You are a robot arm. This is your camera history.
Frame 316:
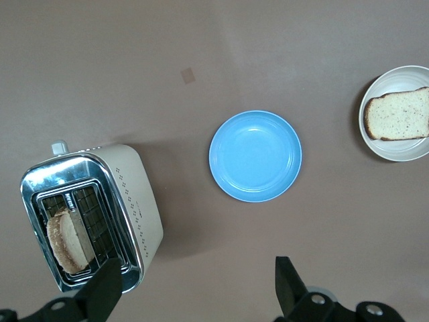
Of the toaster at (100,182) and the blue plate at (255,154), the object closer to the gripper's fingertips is the toaster.
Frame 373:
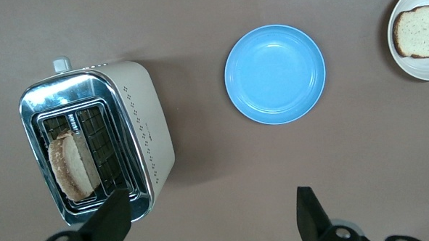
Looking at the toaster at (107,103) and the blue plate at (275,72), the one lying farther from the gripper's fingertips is the blue plate.
